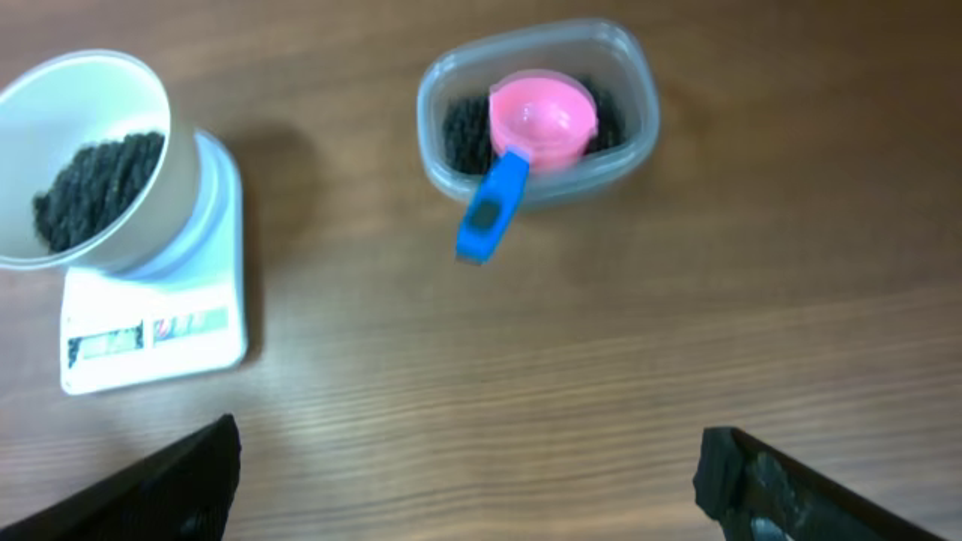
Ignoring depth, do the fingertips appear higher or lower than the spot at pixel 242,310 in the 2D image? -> The fingertips are lower in the 2D image.
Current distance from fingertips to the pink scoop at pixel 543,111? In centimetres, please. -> Straight-line range from the fingertips to the pink scoop at pixel 543,111: 31.0 centimetres.
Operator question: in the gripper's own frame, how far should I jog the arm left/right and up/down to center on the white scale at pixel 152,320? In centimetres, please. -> Aligning the claw with the white scale at pixel 152,320 in the gripper frame takes 25.7 centimetres left and 12.4 centimetres down.
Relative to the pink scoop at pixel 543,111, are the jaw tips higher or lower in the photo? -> The jaw tips are lower in the photo.
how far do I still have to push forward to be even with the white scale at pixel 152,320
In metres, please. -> Counting only the direction the gripper points, the white scale at pixel 152,320 is ahead of the jaw tips by 0.257 metres.
